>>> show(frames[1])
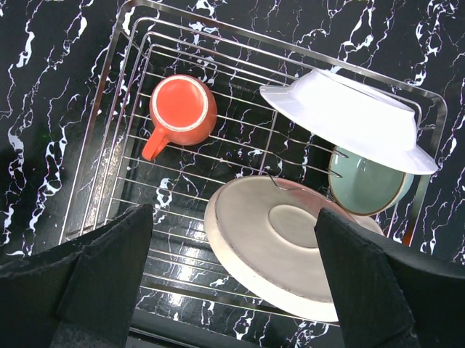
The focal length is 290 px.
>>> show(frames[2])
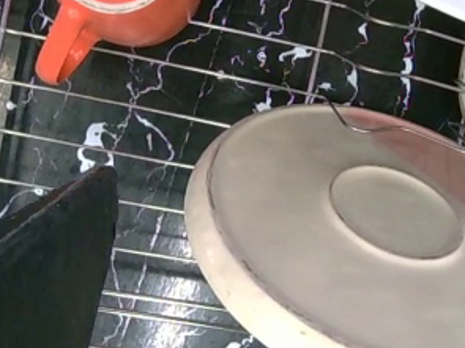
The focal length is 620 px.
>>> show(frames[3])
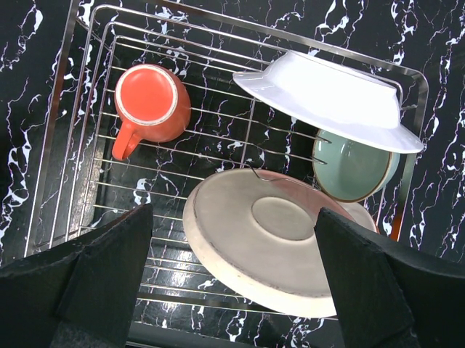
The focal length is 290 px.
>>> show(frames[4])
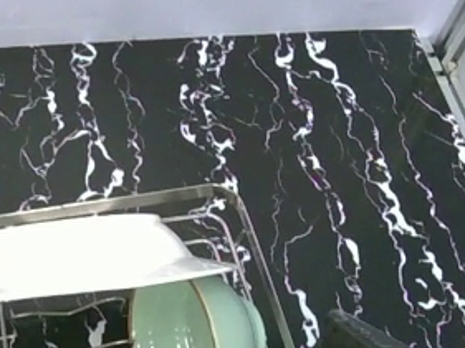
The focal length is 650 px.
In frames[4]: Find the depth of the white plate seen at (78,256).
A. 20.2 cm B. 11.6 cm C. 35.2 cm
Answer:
C.
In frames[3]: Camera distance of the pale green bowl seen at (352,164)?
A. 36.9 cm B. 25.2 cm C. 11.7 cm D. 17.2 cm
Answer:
A.
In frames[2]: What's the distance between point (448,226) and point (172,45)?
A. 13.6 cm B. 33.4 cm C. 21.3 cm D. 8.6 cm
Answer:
C.
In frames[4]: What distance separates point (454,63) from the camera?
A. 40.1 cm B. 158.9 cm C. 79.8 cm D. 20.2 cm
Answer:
C.
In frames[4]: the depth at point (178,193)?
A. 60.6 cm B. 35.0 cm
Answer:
A.
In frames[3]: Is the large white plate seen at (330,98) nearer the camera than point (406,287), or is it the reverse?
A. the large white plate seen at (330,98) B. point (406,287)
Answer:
B.
